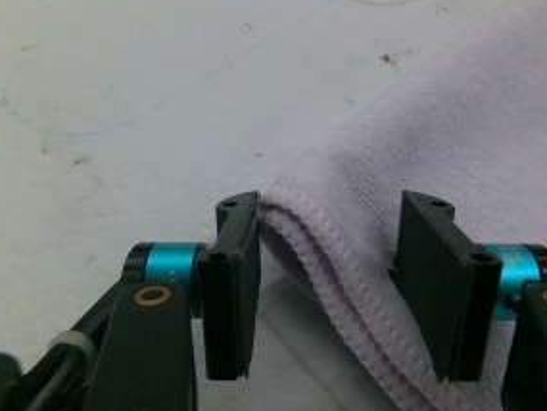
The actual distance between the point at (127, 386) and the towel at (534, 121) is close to 13 cm.
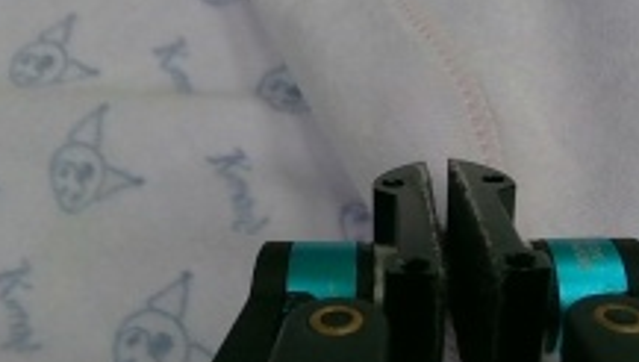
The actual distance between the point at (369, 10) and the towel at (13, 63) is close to 11 cm.
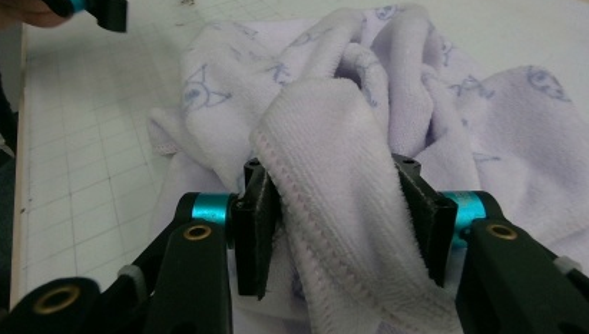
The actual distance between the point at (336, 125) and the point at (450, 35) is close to 25 cm.
